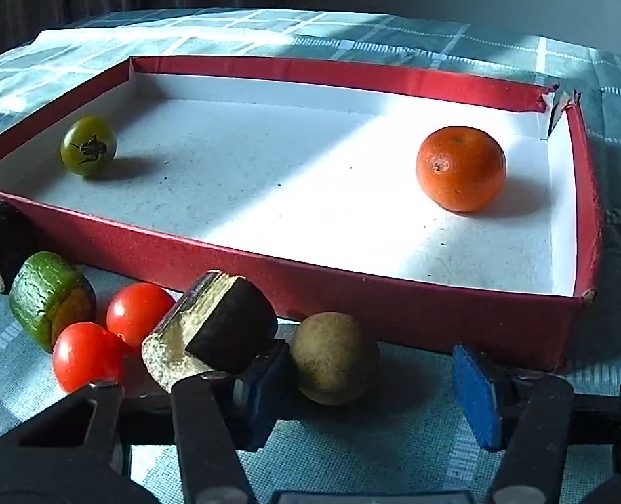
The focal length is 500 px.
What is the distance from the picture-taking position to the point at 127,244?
0.621 feet

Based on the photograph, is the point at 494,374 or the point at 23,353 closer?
the point at 494,374

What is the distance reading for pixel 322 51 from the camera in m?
0.442

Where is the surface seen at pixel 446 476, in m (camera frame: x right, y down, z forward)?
(0.038, 0.066, 0.134)

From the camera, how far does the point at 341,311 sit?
6.57 inches

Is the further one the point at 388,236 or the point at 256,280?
the point at 388,236

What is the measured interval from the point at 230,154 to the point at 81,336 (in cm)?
15.8

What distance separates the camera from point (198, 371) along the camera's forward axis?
0.427 ft

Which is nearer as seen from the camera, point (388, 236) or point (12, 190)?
point (388, 236)

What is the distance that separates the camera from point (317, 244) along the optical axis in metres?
0.221

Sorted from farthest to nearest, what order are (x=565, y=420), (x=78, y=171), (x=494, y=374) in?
(x=78, y=171) → (x=494, y=374) → (x=565, y=420)

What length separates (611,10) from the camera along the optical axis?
0.786m

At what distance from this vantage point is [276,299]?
0.174m

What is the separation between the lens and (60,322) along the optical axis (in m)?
0.168

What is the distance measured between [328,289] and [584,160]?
0.138 meters

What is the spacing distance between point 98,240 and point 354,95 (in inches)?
7.54

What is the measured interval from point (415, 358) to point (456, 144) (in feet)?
0.344

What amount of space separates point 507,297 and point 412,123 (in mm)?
186

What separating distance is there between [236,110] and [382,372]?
23.1 cm

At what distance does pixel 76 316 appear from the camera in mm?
174

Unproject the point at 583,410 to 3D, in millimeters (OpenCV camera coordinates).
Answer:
(49, 30, 80)

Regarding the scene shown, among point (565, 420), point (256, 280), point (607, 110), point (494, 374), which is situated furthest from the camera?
point (607, 110)

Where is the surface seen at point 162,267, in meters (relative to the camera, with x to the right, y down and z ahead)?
(-0.058, 0.006, 0.191)
